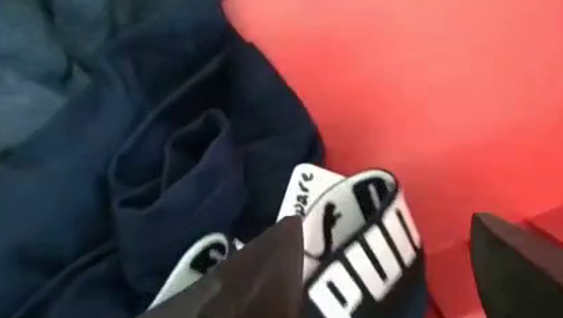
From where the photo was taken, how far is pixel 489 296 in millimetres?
90

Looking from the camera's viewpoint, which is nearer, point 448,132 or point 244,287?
point 244,287

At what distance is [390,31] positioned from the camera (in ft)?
0.635

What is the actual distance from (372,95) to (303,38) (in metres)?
0.040

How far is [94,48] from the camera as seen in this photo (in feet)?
0.600

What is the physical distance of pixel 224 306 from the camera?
64mm

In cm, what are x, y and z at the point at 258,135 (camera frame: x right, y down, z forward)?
(-0.9, -1.0, 18.7)

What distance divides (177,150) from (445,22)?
0.128 metres

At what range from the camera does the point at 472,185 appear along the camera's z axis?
8.05 inches

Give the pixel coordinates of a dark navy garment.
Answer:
(151, 181)

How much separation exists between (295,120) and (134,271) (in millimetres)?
84

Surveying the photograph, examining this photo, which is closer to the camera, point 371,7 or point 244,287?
point 244,287

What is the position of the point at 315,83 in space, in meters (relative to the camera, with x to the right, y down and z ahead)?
(0.016, -0.034, 0.198)

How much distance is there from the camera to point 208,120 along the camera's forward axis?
0.587 ft

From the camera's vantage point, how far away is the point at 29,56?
178 millimetres

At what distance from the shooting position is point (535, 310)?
0.236ft

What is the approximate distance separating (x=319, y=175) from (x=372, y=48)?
67mm
